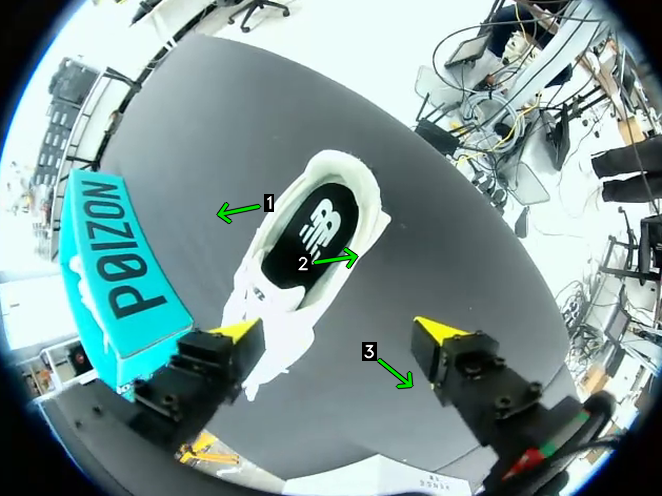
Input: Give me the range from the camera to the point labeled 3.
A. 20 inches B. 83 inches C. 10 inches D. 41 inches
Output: C. 10 inches
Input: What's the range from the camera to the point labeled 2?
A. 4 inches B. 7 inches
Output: B. 7 inches
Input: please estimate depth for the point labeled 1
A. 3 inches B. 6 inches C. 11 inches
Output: C. 11 inches
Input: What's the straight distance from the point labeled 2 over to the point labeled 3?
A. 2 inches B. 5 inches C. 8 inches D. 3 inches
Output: C. 8 inches
